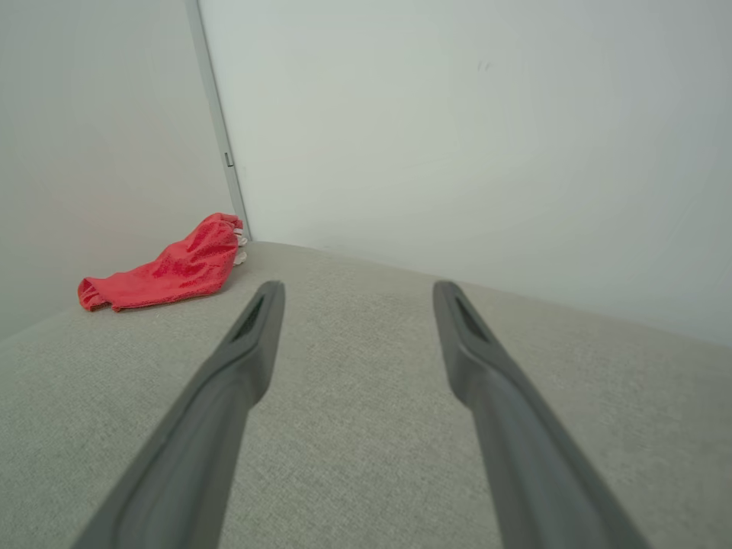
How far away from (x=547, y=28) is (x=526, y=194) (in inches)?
8.49

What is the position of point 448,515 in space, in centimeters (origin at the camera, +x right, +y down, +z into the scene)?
(4.6, 13.3, 20.5)

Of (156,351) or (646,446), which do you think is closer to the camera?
(646,446)

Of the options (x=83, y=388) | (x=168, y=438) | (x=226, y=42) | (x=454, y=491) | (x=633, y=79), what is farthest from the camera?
(x=226, y=42)

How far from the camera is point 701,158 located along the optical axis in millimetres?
430

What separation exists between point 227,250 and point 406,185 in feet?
1.147

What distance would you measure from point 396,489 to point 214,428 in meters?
0.188

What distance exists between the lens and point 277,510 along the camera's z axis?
214 millimetres

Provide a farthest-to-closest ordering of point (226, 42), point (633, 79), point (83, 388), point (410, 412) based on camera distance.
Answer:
point (226, 42), point (633, 79), point (83, 388), point (410, 412)

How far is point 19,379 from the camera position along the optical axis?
0.346 metres

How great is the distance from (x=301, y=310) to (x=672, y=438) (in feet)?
1.061

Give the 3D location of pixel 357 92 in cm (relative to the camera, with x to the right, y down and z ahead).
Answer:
(-1.5, -33.1, 67.1)

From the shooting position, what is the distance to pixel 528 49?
19.39 inches

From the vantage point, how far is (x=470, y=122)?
0.573 meters

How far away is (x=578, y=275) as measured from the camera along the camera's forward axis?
56.0cm

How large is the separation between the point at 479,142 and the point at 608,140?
0.563 feet

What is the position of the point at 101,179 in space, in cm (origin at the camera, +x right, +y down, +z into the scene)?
(-53.0, -19.1, 71.6)

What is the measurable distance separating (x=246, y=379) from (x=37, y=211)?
0.816 m

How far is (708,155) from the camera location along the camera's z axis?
1.394 feet

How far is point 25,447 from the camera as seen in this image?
0.891 feet

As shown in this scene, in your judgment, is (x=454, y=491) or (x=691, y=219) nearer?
(x=454, y=491)

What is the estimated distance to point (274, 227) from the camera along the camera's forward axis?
0.964 meters

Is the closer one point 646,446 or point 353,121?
point 646,446
